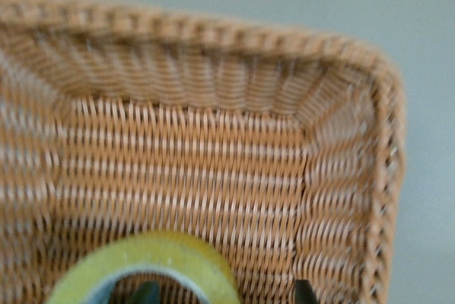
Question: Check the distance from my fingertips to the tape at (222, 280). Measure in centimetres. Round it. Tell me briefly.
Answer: Looks like 1 cm.

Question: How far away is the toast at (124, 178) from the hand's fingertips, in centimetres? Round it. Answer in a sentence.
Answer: This photo doesn't show any toast.

